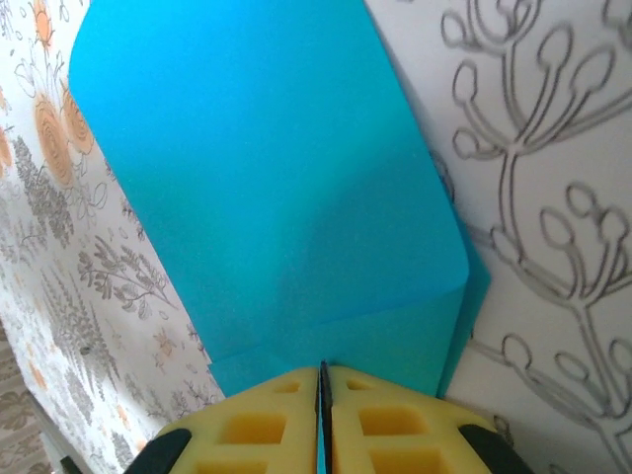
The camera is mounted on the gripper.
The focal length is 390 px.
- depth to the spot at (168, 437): 6.0 cm.
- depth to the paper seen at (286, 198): 8.5 cm.
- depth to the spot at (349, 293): 8.0 cm.
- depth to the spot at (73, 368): 30.5 cm.
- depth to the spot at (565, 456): 6.1 cm.
